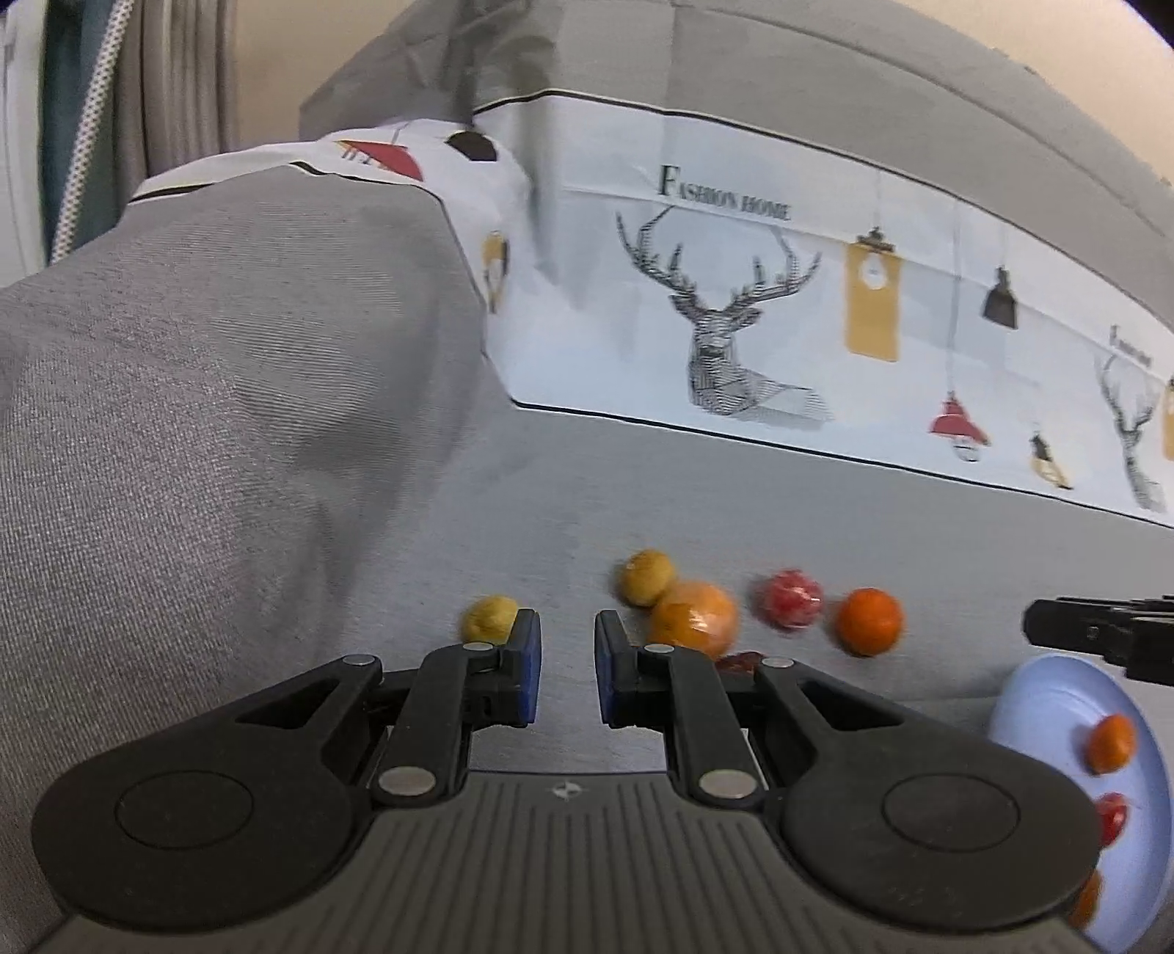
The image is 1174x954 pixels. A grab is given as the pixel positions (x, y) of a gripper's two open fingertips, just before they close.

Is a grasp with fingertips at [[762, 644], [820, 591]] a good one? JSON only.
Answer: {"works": true}

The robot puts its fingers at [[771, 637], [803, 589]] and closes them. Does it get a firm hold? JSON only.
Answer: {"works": true}

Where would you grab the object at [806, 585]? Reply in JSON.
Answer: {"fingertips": [[779, 560], [792, 666]]}

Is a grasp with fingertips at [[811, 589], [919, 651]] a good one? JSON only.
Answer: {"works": true}

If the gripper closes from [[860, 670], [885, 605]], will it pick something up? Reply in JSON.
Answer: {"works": true}

